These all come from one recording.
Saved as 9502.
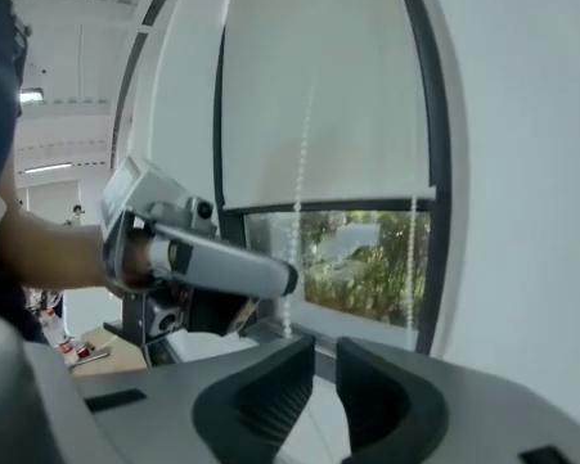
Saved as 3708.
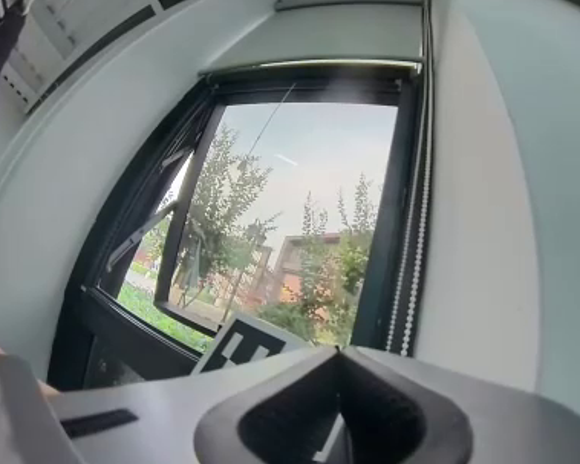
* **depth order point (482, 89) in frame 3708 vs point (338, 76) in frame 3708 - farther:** Point (338, 76) in frame 3708
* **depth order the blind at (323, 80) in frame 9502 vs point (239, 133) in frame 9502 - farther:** Point (239, 133) in frame 9502
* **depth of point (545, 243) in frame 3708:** 4.8 centimetres
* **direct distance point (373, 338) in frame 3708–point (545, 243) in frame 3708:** 27.0 centimetres
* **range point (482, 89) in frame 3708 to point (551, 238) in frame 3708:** 13.0 centimetres
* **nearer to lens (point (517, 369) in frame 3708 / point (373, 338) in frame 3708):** Point (517, 369) in frame 3708
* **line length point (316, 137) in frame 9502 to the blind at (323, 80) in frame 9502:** 14.2 centimetres
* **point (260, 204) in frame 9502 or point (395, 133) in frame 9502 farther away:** Point (260, 204) in frame 9502
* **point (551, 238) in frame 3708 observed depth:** 4.7 centimetres
